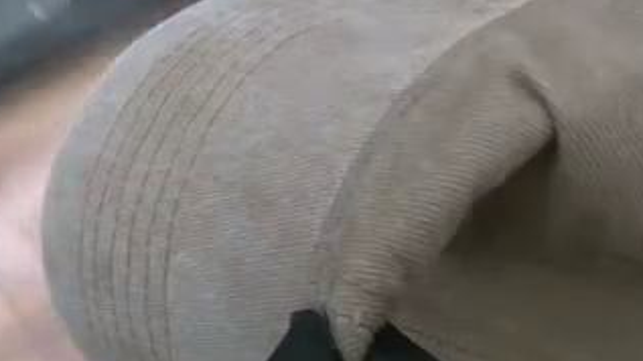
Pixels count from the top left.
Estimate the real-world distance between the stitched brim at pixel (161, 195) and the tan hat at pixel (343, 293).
5 centimeters
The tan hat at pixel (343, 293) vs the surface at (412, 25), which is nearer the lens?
the tan hat at pixel (343, 293)
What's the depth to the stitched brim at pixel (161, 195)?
12 centimeters
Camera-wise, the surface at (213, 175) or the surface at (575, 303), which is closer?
the surface at (213, 175)
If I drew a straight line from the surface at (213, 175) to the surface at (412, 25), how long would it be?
5 centimeters
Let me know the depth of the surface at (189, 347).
12 centimeters
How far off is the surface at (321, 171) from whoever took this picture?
11 centimeters
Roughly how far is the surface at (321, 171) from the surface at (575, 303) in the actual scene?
8 centimeters
